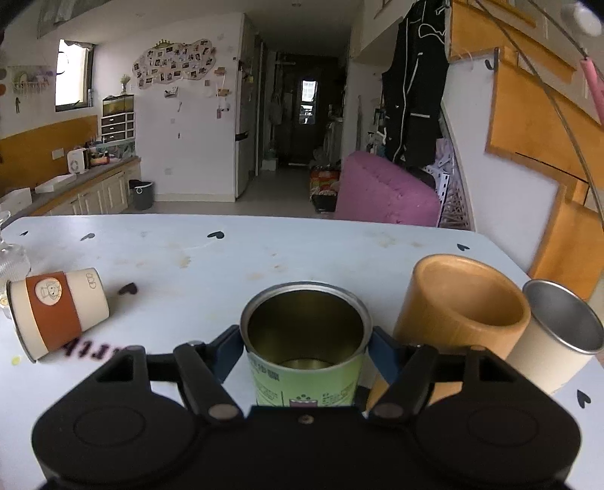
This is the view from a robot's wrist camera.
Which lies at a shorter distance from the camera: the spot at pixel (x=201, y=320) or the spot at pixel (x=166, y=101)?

the spot at pixel (x=201, y=320)

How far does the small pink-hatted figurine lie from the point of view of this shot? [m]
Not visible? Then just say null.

null

